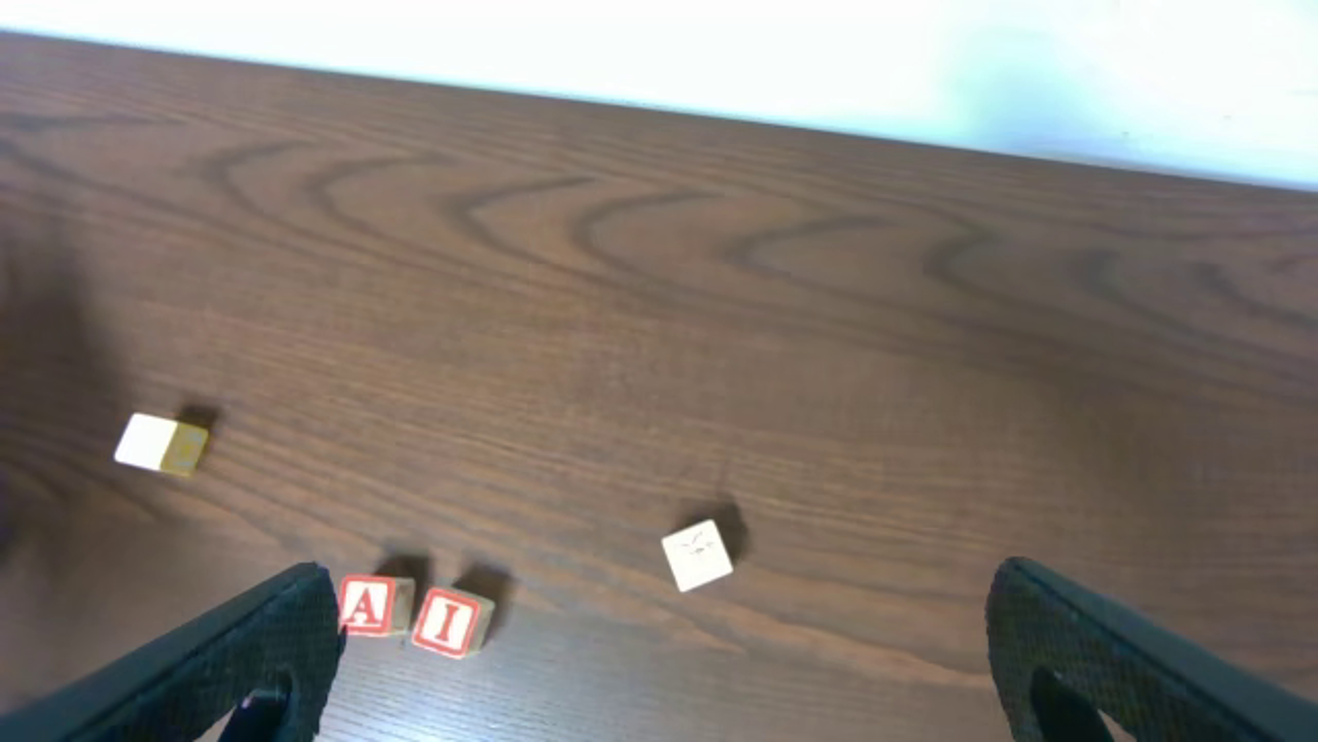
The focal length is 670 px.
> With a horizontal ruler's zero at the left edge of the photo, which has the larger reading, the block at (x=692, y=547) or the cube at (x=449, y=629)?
The block.
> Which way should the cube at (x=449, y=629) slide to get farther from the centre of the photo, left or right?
Left.
